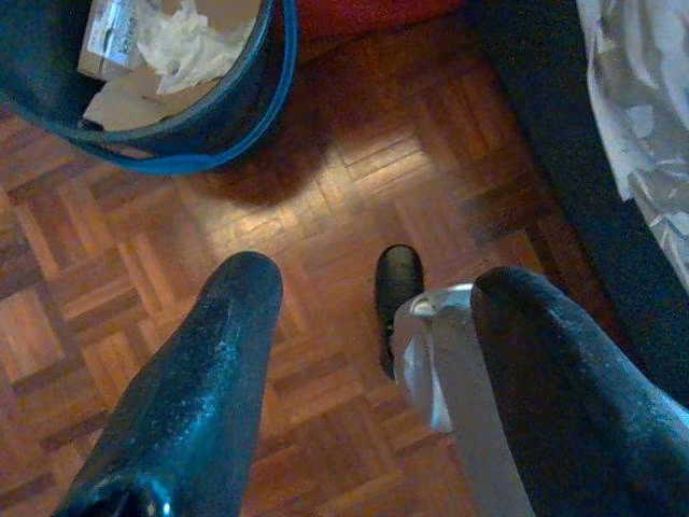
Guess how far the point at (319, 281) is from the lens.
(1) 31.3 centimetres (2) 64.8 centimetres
(2)
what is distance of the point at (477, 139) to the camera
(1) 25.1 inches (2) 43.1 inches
(1)
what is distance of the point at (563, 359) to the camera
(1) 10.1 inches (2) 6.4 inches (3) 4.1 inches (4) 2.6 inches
(4)
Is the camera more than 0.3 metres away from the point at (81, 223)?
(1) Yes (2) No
(1)
